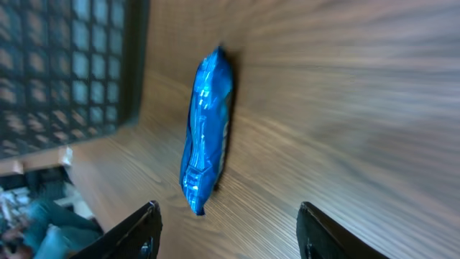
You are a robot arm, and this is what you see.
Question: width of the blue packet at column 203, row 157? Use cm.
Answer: My estimate is 4.7 cm.

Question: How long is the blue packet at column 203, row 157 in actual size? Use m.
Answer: Somewhere around 0.186 m.

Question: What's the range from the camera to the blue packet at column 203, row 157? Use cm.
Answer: 25.8 cm.

